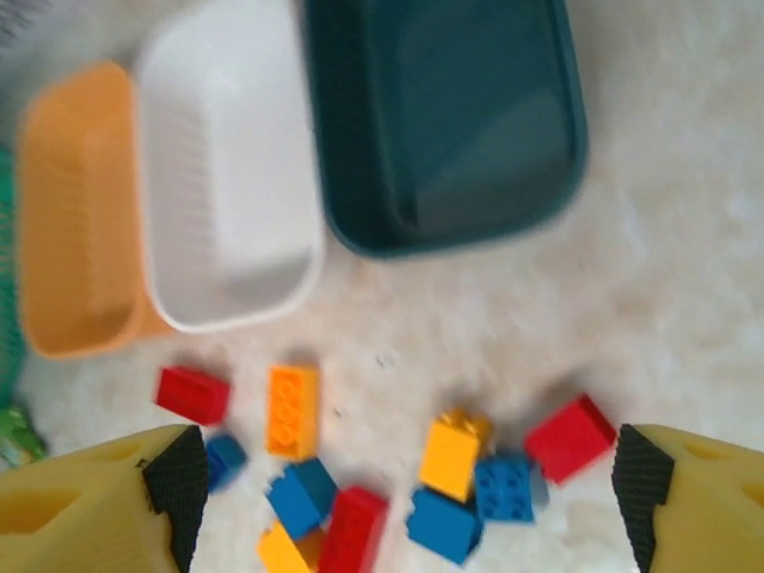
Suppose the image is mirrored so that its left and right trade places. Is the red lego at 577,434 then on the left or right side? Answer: left
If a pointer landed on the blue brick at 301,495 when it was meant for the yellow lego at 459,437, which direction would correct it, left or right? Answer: right
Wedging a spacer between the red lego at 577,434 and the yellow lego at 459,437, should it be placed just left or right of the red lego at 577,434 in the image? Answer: left
